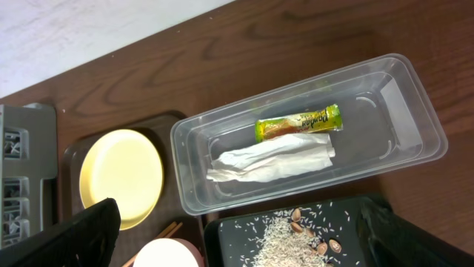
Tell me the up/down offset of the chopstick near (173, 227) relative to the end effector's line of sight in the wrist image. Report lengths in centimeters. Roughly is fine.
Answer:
Down: 26 cm
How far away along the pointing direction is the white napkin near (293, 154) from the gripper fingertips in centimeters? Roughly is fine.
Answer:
Approx. 24 cm
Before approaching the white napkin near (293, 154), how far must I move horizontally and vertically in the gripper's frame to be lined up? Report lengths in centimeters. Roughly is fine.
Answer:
Right: 9 cm; down: 11 cm
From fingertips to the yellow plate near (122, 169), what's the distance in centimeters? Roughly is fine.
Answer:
Approx. 44 cm
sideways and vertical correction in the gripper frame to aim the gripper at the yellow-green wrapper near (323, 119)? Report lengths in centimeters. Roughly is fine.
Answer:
Right: 13 cm; down: 6 cm
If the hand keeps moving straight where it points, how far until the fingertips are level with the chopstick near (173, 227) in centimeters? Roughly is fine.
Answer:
Approx. 24 cm
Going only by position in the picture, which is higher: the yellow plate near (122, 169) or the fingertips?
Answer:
The yellow plate near (122, 169)
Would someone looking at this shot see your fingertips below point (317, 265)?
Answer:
No
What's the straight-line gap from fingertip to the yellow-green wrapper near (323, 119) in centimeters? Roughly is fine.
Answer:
Approx. 31 cm
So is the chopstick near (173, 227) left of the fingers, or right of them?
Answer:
Left
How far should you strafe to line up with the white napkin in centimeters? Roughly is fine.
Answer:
Right: 9 cm
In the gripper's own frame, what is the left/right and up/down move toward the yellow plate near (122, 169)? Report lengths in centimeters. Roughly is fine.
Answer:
Left: 22 cm; down: 19 cm
